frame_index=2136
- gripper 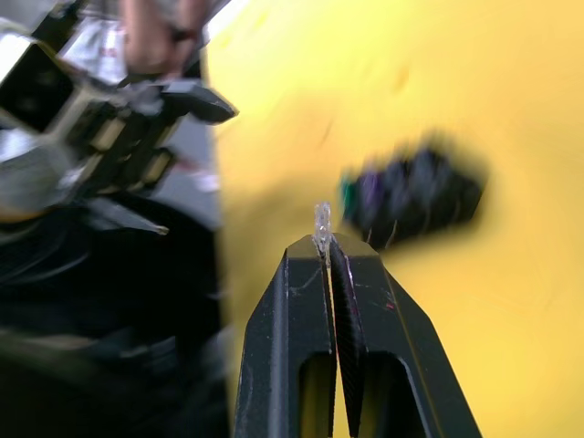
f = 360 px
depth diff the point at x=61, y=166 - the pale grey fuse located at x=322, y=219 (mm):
117
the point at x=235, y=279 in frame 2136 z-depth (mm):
285
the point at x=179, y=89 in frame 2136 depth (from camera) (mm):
213
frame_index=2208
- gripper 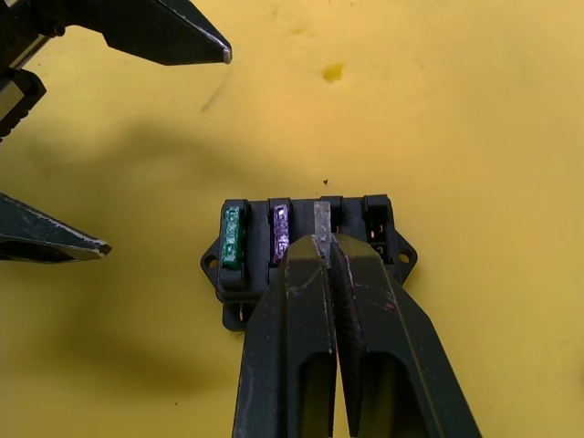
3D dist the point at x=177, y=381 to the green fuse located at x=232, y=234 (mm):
61
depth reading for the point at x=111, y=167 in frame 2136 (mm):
220
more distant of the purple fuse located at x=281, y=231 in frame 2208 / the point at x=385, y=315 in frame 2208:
purple fuse located at x=281, y=231 in frame 2208
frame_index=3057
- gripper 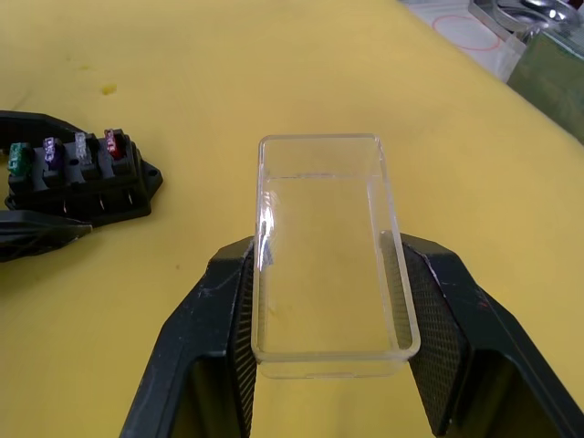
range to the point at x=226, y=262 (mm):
77
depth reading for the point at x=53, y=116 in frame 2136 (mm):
202
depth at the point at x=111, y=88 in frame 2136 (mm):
235
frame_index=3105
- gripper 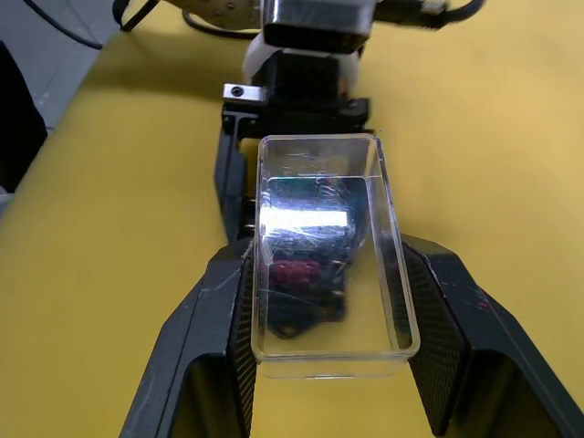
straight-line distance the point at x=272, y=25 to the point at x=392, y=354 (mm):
116
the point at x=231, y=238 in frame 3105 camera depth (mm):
165
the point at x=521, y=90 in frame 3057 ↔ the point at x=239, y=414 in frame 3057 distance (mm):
365
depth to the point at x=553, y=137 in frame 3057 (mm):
280
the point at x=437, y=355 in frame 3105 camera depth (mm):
67
